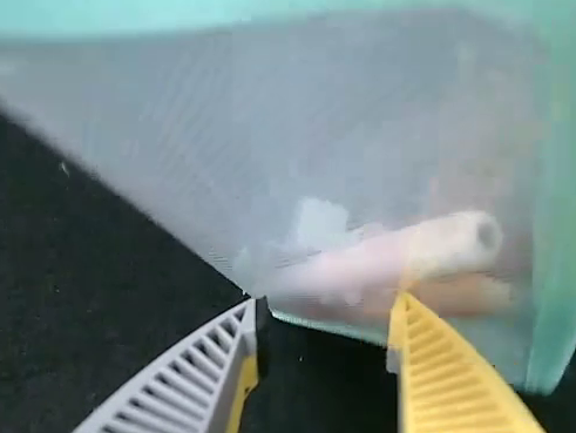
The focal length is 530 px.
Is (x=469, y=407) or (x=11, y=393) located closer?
(x=469, y=407)

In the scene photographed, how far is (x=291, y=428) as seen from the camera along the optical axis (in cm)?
23.2

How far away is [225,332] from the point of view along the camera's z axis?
116 mm

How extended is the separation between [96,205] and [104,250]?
30 mm

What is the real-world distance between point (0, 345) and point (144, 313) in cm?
6.5

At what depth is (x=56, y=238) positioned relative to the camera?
281mm

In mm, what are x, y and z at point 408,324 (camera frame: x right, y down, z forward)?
(27, 24, 117)

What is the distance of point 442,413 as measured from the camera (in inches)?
3.43

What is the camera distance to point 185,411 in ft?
0.304

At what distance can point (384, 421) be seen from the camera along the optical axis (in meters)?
0.235

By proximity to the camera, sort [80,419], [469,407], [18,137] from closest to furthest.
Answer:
[469,407] → [80,419] → [18,137]

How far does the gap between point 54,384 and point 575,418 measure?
0.764 ft

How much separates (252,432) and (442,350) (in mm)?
150

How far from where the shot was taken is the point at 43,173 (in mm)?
305

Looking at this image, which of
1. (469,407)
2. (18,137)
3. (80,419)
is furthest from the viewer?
(18,137)

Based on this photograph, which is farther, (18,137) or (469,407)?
(18,137)

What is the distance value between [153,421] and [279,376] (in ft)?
0.533

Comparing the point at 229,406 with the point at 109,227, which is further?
the point at 109,227

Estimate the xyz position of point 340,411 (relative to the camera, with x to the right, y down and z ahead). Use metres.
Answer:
(0.024, 0.087, 0.237)

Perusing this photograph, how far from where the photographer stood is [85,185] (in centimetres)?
30.1

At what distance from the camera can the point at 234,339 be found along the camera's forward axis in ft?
0.371

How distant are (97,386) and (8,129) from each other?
0.173 meters

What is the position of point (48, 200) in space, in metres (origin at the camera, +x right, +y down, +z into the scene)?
(-0.131, -0.009, 0.295)
